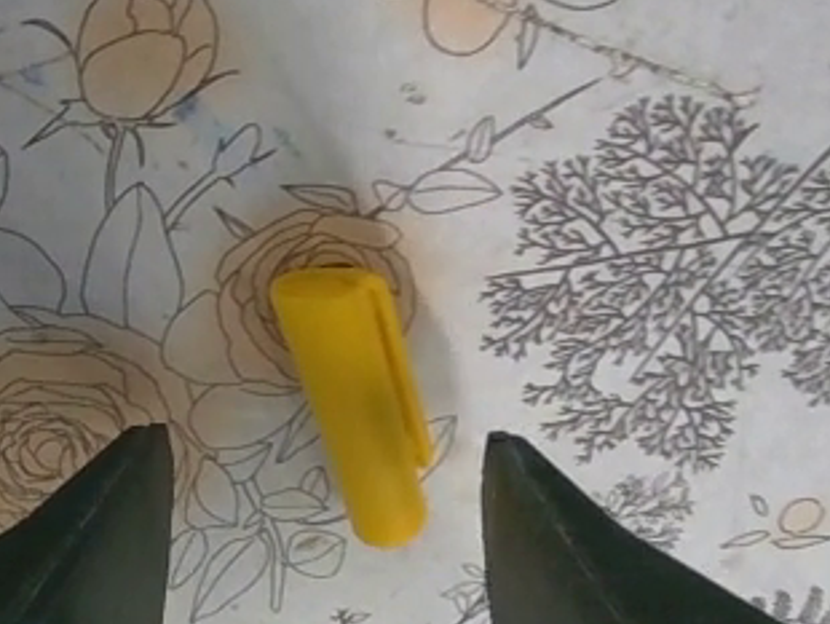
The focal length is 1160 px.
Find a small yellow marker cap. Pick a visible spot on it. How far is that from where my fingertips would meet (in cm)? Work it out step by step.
Where the fingertips would meet: pixel (331, 452), depth ~ 14.9 cm
Small yellow marker cap: pixel (330, 301), depth ~ 14.3 cm
Ahead = object depth - fingertip depth = 14.3 - 14.9 = -0.6 cm
Right of the fingertips ~ 0.0 cm
Down from the fingertips ~ -1.9 cm
Total distance = sqrt(ahead**2 + right**2 + down**2) = sqrt((-0.6)**2 + 0.0**2 + (-1.9)**2) = 2.0 cm
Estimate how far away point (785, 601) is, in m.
0.193
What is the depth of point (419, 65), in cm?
14.1
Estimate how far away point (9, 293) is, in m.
0.145
